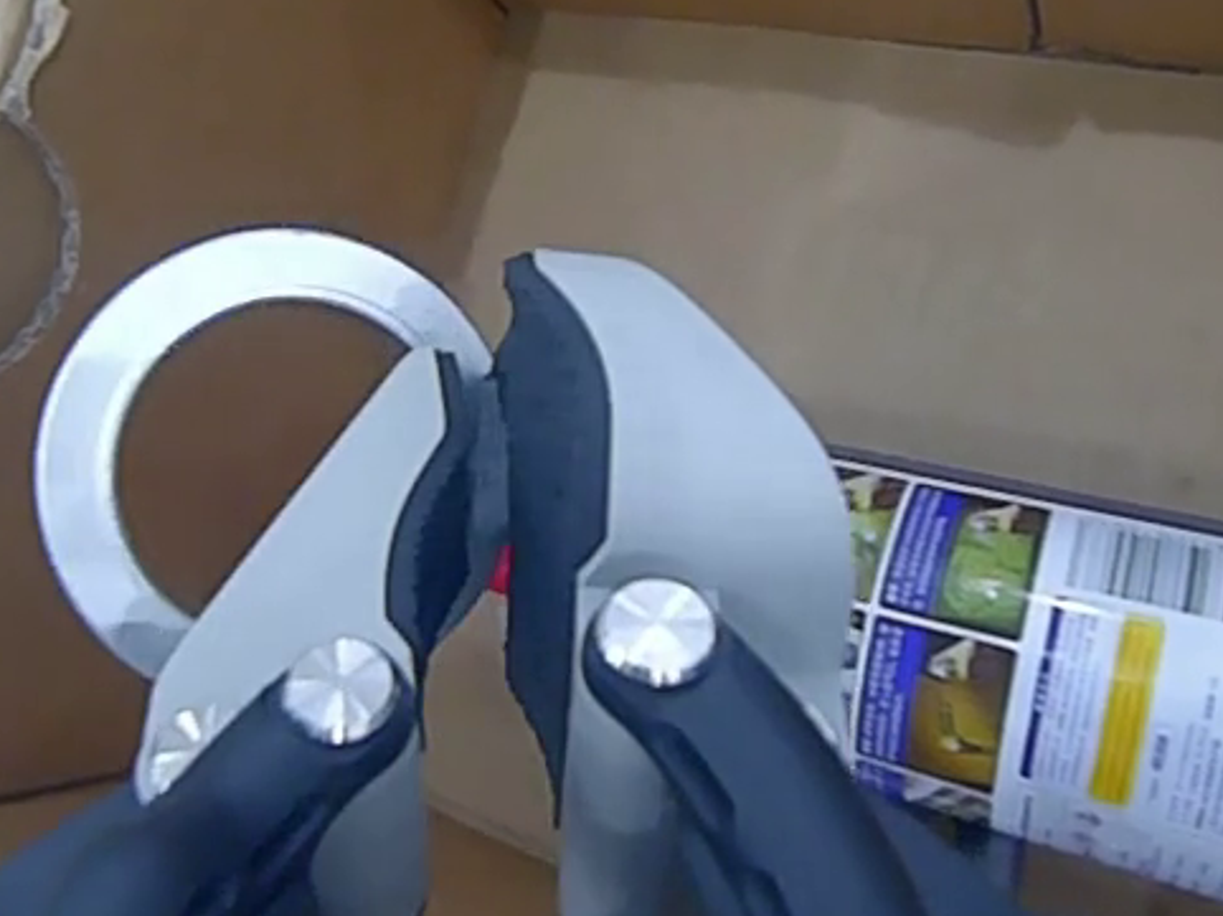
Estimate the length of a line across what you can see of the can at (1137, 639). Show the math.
True size ≈ 6.0 cm
Opposite edges: (1094, 859), (1163, 513)
Apparent size = √((1163 - 1094)² + (859 - 513)²) = 353 px
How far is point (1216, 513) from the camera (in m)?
0.25
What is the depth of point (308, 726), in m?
0.08
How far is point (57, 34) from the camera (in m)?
0.21
